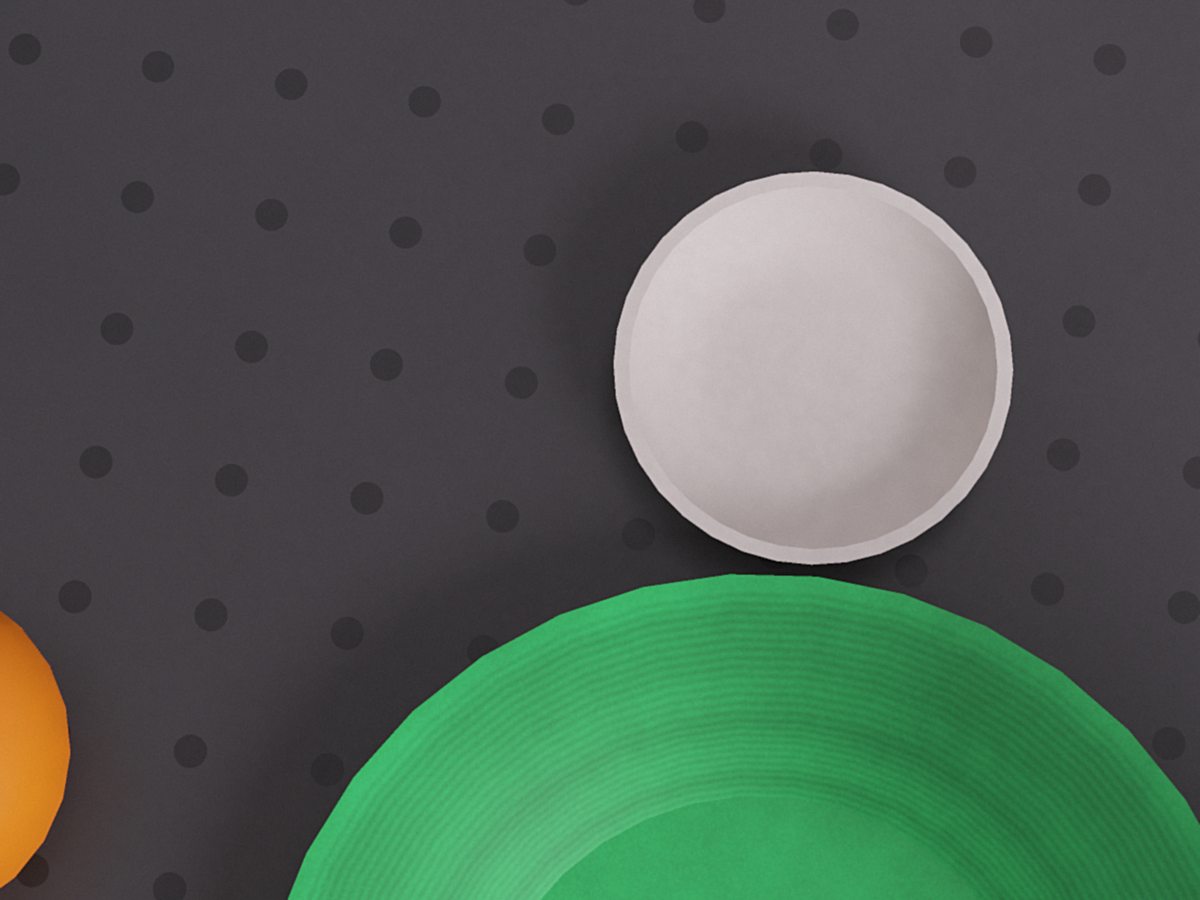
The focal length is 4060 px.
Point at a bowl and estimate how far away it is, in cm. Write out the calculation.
Position in the image: (813, 368)
Edges: (673, 228), (952, 507)
Span in pixels = √((952 − 673)² + (507 − 228)²) = 395 px
Actual span ≈ 7.8 cm
Depth = focal length × actual span ÷ span in pixels = 4060 × 7.8 ÷ 395 = 80.2 cm
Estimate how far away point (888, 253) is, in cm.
81.5
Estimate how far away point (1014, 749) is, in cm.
79.3
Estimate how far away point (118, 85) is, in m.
0.829
